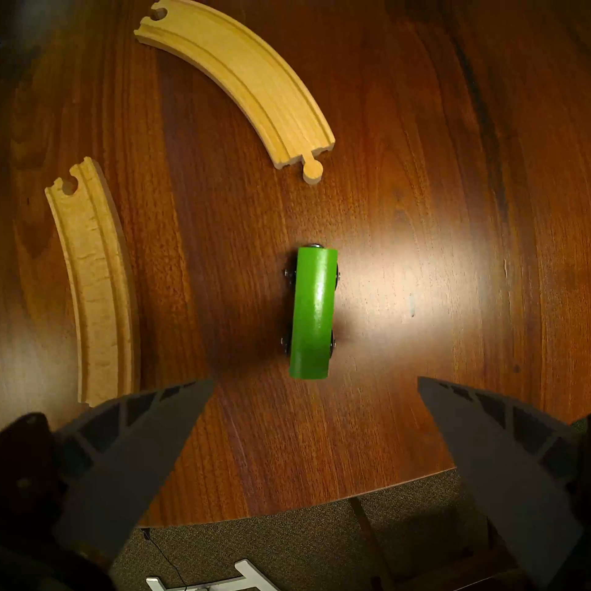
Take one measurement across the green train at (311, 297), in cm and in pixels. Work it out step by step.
Actual span: about 7.4 cm
Edges: (309, 379), (313, 244)
Span in the image = sqrt((313 - 309)^2 + (379 - 244)^2) = 135 px
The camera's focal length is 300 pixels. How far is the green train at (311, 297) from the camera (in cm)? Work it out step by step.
Depth = focal length * actual span / span in the image = 300 * 7.4 / 135 = 16.4 cm
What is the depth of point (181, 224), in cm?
18.3
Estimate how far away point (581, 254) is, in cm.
20.8
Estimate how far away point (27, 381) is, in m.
0.182
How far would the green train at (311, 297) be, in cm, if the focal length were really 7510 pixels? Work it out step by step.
Depth = focal length * actual span / span in the image = 7510 * 7.4 / 135 = 411.7 cm
